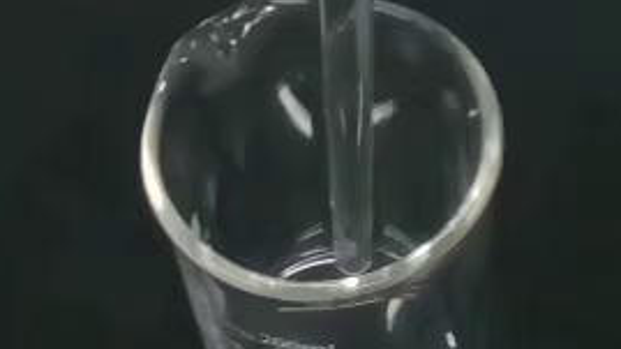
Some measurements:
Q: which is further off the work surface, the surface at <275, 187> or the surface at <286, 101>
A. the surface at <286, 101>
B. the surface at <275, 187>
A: A.
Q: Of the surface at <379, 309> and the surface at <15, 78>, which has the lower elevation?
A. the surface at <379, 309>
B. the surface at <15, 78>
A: B.
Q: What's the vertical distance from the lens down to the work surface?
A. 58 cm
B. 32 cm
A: B.
